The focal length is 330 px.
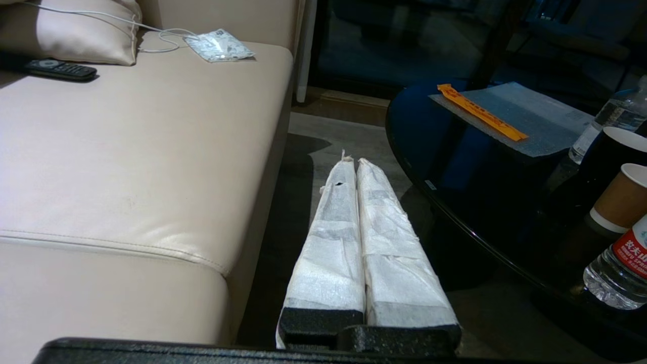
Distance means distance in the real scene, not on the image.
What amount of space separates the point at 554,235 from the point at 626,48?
5.375 ft

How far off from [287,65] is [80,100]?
0.49m

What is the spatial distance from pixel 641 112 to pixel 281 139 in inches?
28.52

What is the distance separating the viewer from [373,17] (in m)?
1.61

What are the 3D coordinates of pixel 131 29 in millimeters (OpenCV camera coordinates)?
(-446, -376, 755)

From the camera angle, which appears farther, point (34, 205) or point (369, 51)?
point (369, 51)

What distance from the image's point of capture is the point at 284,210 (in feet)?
3.53

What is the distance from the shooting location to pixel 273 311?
0.80m

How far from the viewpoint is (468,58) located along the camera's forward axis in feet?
5.68

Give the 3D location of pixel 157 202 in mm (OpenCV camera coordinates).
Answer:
(-216, 17, 427)

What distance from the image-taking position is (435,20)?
1.61 m

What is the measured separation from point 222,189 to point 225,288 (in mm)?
150

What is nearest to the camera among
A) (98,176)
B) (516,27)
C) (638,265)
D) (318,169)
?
(638,265)

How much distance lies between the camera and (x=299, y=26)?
3.110 ft

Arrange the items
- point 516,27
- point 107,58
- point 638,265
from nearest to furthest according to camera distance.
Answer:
point 638,265 → point 107,58 → point 516,27

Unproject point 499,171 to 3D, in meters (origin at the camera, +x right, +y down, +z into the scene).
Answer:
(0.342, -0.037, 0.629)

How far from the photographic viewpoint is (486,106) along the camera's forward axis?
2.843ft

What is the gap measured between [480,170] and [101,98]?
0.71 metres

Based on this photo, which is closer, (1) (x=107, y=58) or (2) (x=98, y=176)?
(2) (x=98, y=176)

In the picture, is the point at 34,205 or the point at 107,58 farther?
the point at 107,58

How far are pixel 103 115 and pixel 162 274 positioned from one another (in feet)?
1.16

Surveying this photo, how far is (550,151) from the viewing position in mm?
721

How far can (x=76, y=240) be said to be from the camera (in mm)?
371
